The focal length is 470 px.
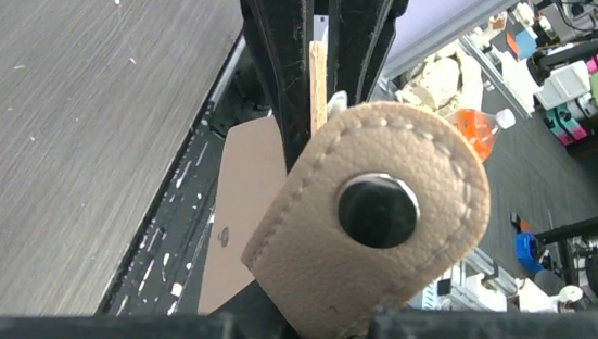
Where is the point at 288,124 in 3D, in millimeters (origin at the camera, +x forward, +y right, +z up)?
(130, -3, 12)

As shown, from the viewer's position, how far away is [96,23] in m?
0.554

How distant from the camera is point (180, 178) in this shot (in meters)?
0.552

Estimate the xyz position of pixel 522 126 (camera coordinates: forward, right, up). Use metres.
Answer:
(4.207, 2.064, 0.394)

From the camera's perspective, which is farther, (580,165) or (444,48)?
(580,165)

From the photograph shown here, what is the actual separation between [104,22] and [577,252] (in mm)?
4075

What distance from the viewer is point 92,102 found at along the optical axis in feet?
1.687

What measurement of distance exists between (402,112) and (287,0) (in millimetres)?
65

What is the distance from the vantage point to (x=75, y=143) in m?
0.485

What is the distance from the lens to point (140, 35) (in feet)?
1.938

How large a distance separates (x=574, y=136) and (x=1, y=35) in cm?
507.7

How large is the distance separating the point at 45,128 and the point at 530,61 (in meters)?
1.372

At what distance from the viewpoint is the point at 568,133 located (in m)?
4.528

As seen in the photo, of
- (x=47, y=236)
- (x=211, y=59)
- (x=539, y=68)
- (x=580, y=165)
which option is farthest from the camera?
(x=580, y=165)

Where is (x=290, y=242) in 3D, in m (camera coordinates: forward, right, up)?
(0.072, -0.001, -0.011)

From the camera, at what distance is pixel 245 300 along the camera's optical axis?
0.087 meters

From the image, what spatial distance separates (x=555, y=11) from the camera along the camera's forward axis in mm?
901

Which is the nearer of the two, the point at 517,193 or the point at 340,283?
the point at 340,283

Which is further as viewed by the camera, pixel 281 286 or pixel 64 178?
pixel 64 178

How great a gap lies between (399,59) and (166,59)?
1.622 ft

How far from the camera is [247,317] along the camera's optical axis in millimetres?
78

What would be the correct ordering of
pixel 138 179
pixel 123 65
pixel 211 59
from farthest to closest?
pixel 211 59 > pixel 123 65 > pixel 138 179

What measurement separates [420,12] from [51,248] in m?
0.704
